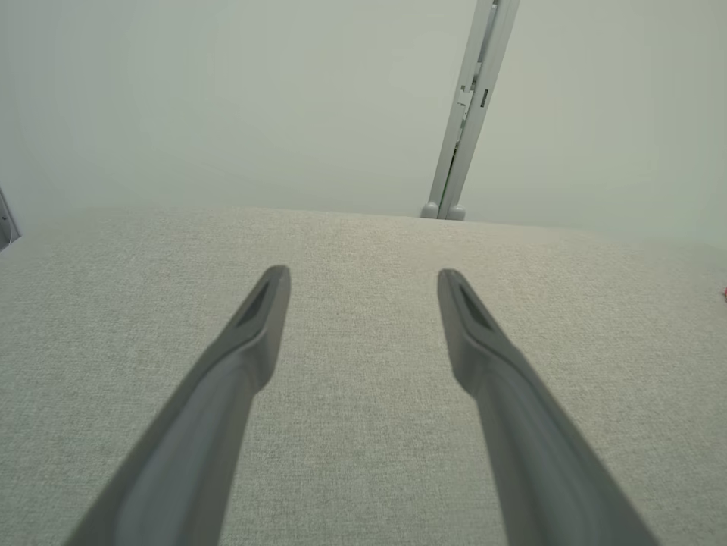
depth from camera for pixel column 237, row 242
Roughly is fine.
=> 40 cm from the camera.
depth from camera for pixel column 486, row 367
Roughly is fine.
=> 8 cm from the camera.
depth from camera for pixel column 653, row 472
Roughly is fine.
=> 26 cm from the camera.
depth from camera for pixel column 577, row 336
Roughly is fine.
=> 35 cm from the camera.
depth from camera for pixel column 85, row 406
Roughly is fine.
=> 23 cm from the camera.
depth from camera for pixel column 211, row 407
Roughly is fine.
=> 7 cm from the camera.
